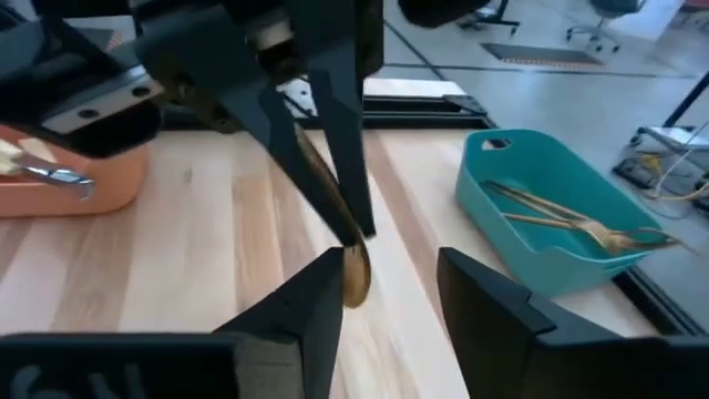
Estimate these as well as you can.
camera distance: point (309, 256) less than point (329, 353)? Reply YES or NO.
=> NO.
What's the depth of point (123, 317) in this frame, in centimeters?
=> Around 28.2 cm.
Quick one: depth of point (684, 92), in centimeters?
=> Around 361.0 cm.
How far away from the viewer does point (685, 355) sit, in centimeters?
=> Around 3.4 cm.
Can you see whether point (541, 67) or point (620, 115) is farther from the camera?
=> Point (541, 67).
Give the 3D distance separating point (685, 355) and point (684, 92). Give it in centimeters.
=> Around 498.1 cm.
